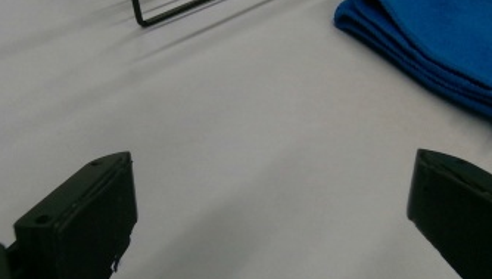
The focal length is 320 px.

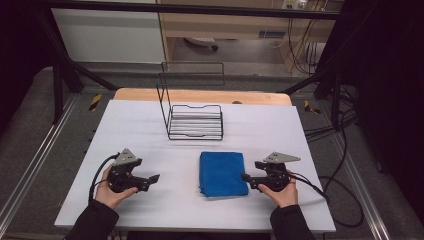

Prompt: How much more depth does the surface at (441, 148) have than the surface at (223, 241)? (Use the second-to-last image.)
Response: 2 inches

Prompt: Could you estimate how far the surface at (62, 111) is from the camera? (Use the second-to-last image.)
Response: 7 inches

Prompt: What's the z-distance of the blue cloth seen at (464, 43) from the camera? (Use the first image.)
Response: 9 inches

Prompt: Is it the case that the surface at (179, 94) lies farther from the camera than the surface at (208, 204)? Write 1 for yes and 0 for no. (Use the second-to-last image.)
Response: 1

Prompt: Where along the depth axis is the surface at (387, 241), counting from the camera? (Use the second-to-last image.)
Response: 6 inches

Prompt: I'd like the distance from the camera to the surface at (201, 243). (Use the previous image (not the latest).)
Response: 6 inches

